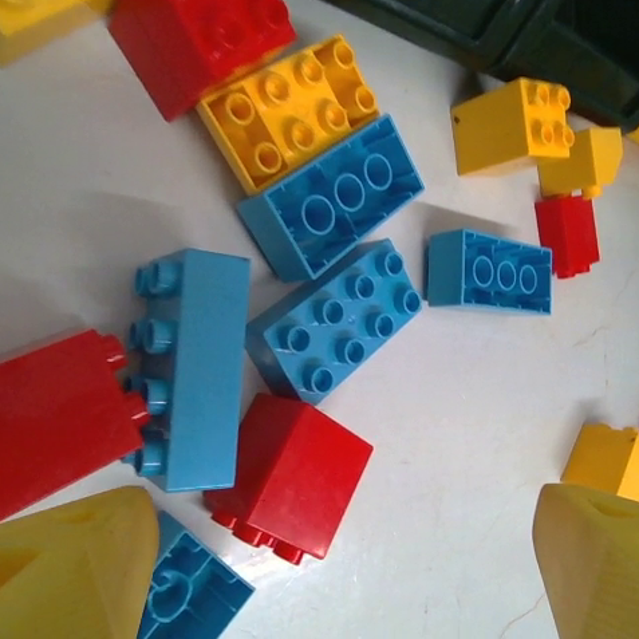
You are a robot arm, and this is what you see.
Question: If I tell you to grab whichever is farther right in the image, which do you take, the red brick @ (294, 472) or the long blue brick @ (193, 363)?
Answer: the red brick

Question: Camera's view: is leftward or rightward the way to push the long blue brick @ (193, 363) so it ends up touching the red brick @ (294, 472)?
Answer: rightward

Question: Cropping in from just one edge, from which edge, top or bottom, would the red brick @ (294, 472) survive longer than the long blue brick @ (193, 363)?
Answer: top

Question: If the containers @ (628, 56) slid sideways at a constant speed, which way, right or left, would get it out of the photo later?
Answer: left

